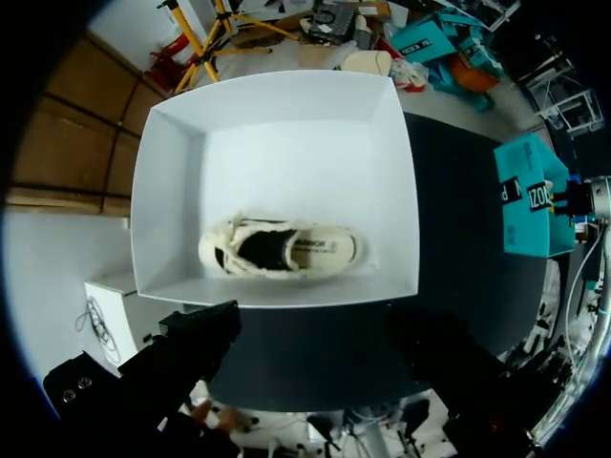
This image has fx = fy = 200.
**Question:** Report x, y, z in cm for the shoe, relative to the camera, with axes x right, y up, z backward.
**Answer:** [-4.4, -2.2, -27.5]

